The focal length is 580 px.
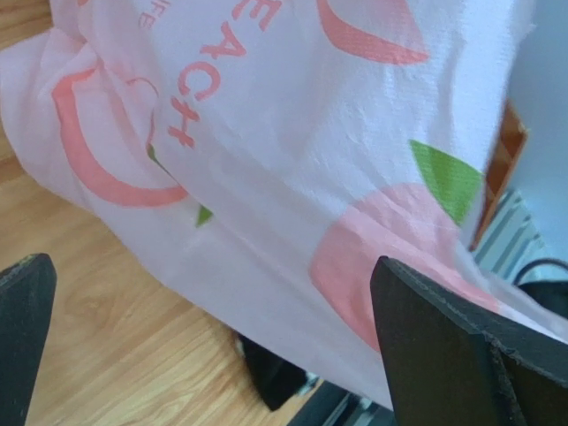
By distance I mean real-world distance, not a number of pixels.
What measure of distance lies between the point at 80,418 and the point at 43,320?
0.23 metres

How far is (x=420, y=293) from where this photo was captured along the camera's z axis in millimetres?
121

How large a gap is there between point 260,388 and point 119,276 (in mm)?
132

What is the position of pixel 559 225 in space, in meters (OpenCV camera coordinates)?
(0.374, 0.017, 0.835)

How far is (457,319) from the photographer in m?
0.11

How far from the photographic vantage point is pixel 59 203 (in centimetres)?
35.9

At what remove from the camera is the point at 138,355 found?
0.37m

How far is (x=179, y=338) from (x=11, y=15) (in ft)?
0.82

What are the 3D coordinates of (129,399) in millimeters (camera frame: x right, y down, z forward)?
(-100, 121, 363)

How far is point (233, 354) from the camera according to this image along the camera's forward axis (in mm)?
430

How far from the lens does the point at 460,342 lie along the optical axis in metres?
0.10

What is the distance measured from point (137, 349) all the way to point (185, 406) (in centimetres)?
5.4

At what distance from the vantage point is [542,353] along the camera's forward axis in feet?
0.30

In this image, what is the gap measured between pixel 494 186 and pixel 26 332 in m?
0.64

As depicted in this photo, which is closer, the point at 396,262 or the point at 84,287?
the point at 396,262

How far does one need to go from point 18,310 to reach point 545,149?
0.80 m

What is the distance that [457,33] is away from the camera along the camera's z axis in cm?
16.8

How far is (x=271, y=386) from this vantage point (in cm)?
41.7

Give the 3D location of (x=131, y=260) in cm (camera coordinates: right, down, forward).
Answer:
(-10.6, 3.3, 38.8)
